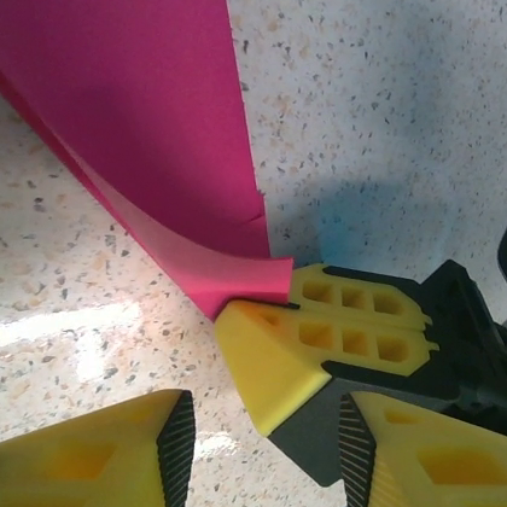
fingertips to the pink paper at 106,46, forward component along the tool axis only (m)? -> 0.053 m
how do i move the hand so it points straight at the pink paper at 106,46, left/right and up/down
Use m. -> left: 0.039 m; up: 0.063 m
